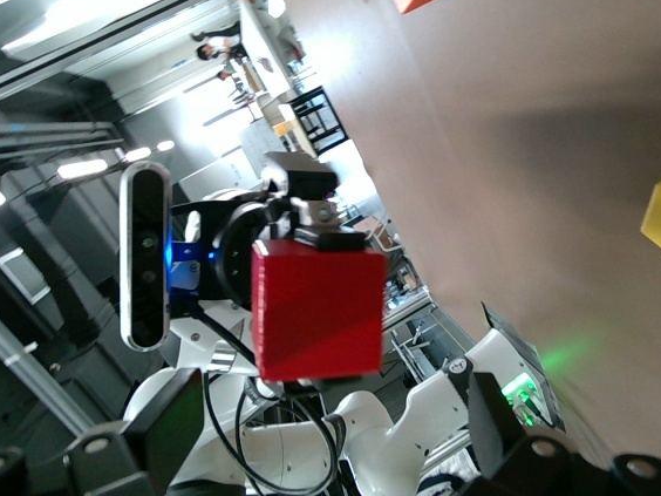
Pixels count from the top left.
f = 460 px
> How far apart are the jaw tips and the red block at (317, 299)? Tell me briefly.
Around 2.1 in, I'd say.
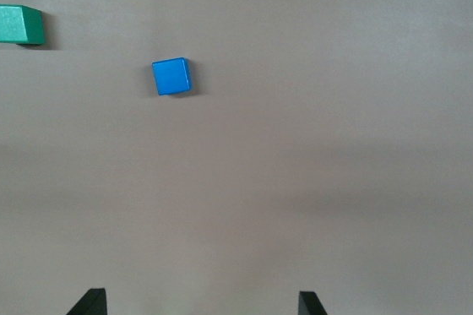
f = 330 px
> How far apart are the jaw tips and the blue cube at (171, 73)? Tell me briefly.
Around 16.1 in, I'd say.
